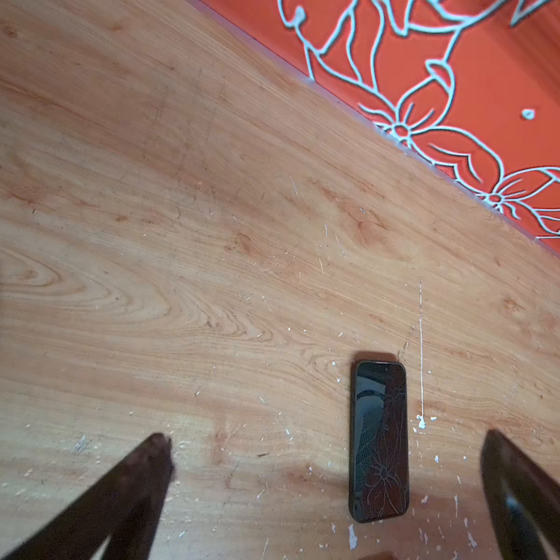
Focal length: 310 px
**Question:** Give the fingertip-relative position of the phone, gripper frame.
[1] 0.07 m left; 0.24 m up; 0.15 m forward
[2] 0.07 m right; 0.24 m up; 0.15 m forward
[3] 0.07 m left; 0.24 m down; 0.15 m forward
[4] 0.07 m right; 0.24 m down; 0.15 m forward
**Answer:** [4] 0.07 m right; 0.24 m down; 0.15 m forward

